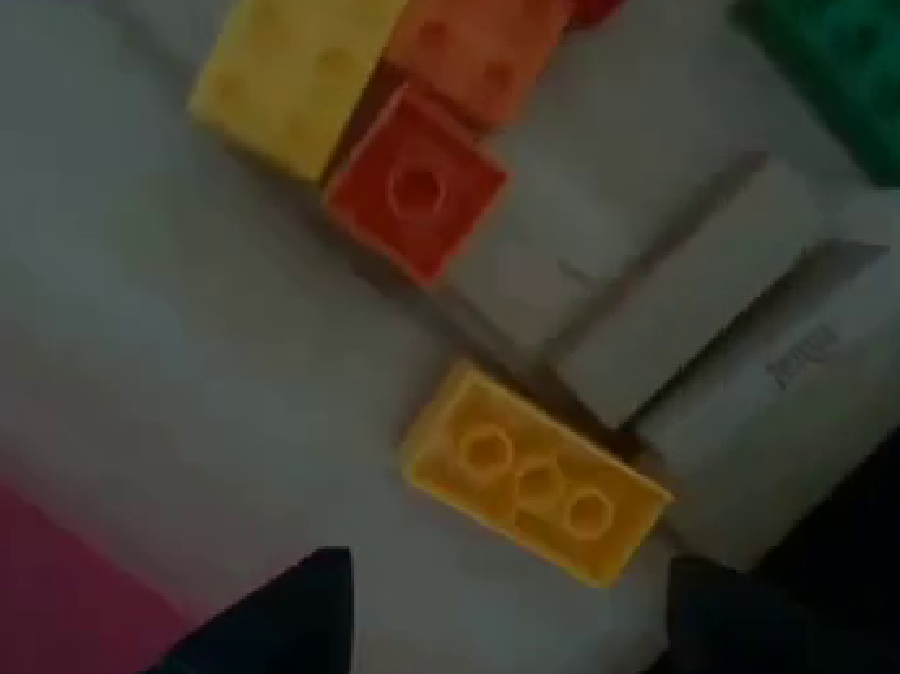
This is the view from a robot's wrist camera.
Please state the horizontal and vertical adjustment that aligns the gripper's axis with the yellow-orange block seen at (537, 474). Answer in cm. Right: 1.4 cm / down: 3.0 cm
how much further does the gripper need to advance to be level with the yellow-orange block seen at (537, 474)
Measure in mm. 105 mm
